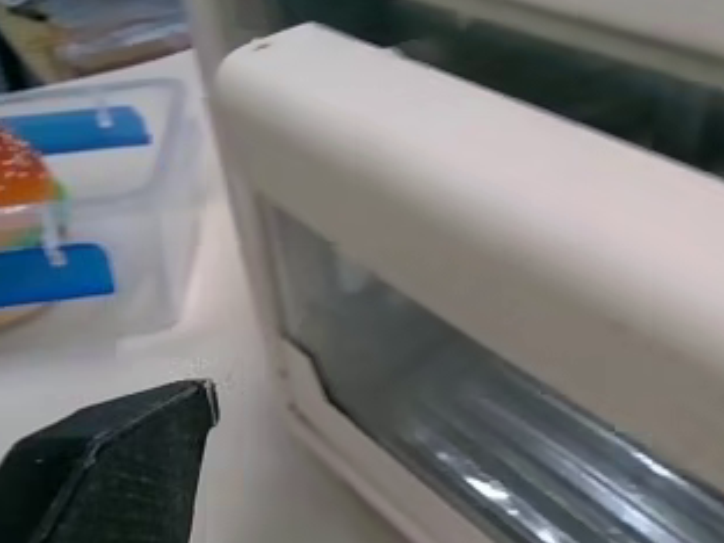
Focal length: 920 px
Am I right that the white bar handle at (551,254) is closer to the camera than pixel (189,298), or not? Write 1 for yes and 0 for no. It may not be in the frame, in which case answer 'NOT_FOUND'.
1
Give me the depth of pixel (437,93). I need it in cm.
roughly 13.8 centimeters
the camera and pixel (228,5) less than 9 centimeters apart? Write 1 for yes and 0 for no.
0
